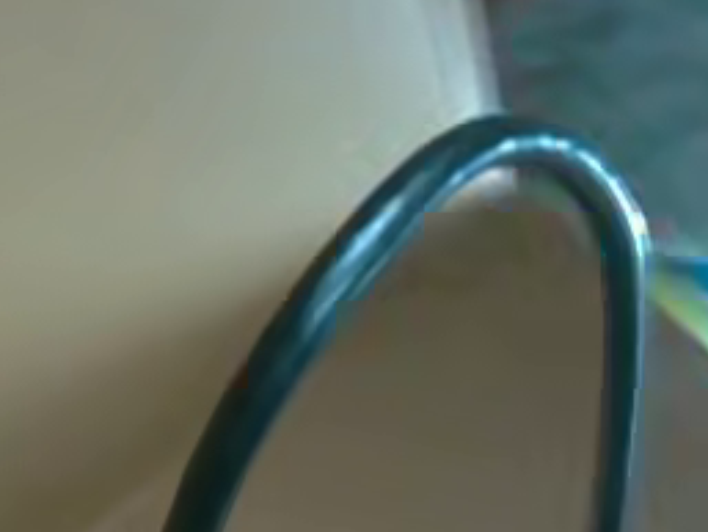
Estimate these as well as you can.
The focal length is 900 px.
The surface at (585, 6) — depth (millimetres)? About 2883 mm.
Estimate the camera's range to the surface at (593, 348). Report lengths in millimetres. About 934 mm.
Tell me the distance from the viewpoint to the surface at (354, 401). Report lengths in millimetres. About 978 mm.
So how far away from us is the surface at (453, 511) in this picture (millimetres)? About 911 mm.
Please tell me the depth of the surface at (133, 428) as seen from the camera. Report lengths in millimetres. About 894 mm.
